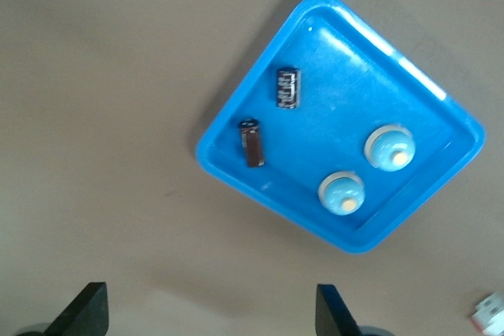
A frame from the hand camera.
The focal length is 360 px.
**For the blue tray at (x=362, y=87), what's the left/right correction for the gripper in cm? Round it.**
right: 18 cm

**Give the along-axis distance from the fingertip plane to the blue tray. Report lengths in cm. Round it.**
32 cm

**What vertical jog, in the gripper's own frame, puts the fingertips in line with the blue tray in cm? Round it.**
up: 14 cm

